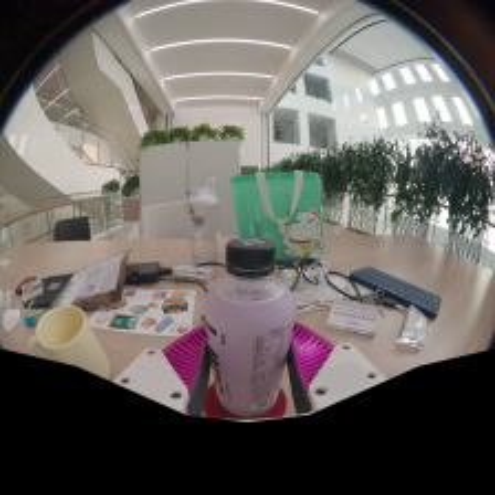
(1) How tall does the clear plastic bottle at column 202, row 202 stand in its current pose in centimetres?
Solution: Its top is 20.6 centimeters up.
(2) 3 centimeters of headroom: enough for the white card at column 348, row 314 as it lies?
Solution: Yes
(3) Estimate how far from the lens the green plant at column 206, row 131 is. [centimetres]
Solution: Around 253.7 centimeters.
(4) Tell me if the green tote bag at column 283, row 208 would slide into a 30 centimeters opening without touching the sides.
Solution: Yes
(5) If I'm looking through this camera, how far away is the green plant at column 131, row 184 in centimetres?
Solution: Looks like 256.2 centimeters.
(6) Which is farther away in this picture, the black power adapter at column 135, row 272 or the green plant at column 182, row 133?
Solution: The green plant is deeper.
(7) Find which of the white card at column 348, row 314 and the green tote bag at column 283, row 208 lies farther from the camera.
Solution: The green tote bag lies farther out.
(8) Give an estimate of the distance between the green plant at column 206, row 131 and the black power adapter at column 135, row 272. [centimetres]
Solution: Close to 283.1 centimeters.
